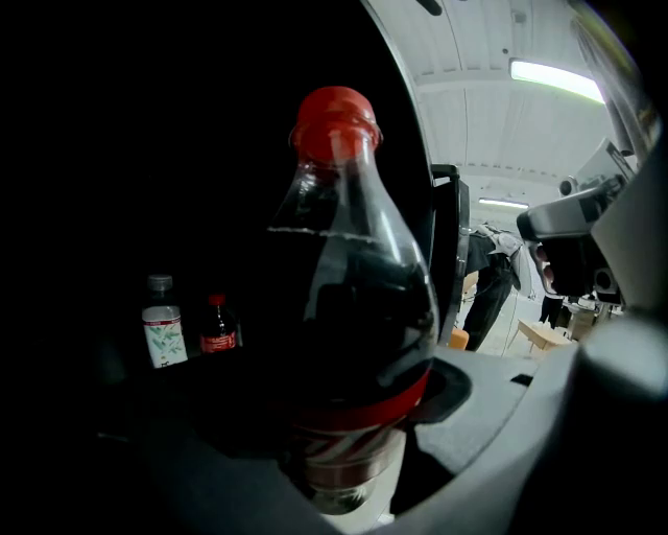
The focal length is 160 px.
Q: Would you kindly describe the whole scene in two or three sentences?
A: A bottle of dark drink with a red cap is close to the camera, with two more bottles in the dark area to the left. On the right, a bright room with a white ceiling and strip lights can be seen, along with robotic-looking equipment. Someone in dark trousers is in the background.
Q: How far off is the surface at 447,159 from whoever took this picture in centimetres? Reply in plain English.
A: In camera coordinates, the surface at 447,159 has a depth of 215 cm.
Q: So how far away from us is the small red-capped bottle @ 217,328 in this picture in centimetres? Reply in plain English.
A: The small red-capped bottle @ 217,328 is at a depth of 20 cm.
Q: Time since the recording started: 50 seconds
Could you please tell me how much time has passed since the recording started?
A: 50 seconds have passed since the recording started.
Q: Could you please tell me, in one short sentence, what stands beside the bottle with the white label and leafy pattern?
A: A small dark bottle with a red cap and red label stands next to it.
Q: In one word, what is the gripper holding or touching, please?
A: Bottle
Q: How distant is the small red-capped bottle @ 217,328 from the surface at 466,218 in centimetres? Reply in plain English.
A: Taking depth into account, the surface at 466,218 and the small red-capped bottle @ 217,328 are 41 cm apart.
